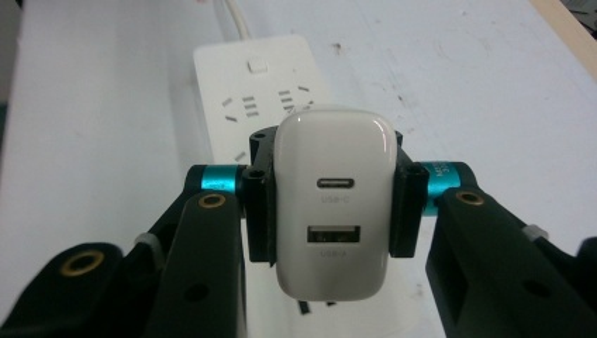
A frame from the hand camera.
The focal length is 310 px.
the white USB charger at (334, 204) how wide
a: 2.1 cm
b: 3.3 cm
b
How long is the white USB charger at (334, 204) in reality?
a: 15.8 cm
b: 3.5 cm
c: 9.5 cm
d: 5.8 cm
d
